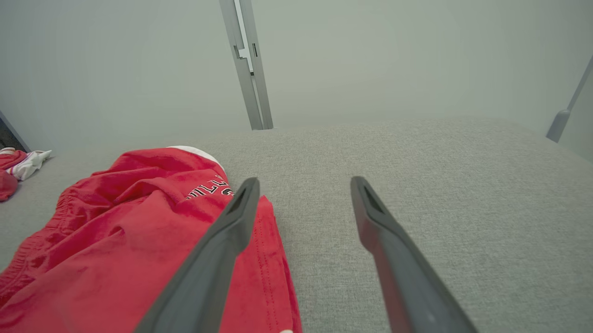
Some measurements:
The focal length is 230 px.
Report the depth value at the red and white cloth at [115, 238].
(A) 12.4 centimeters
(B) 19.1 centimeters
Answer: B
